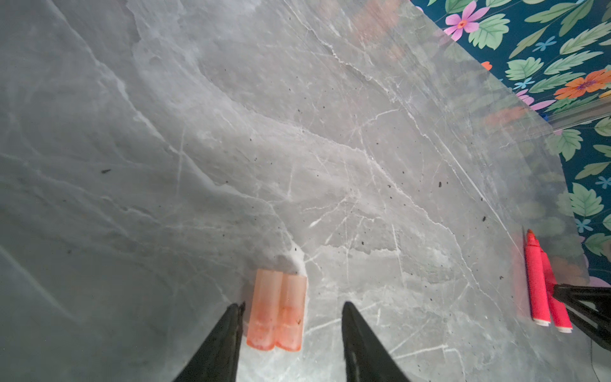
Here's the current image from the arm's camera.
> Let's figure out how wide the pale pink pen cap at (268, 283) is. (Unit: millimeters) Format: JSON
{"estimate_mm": 14}
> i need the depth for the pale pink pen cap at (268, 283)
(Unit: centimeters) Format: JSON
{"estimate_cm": 11.8}
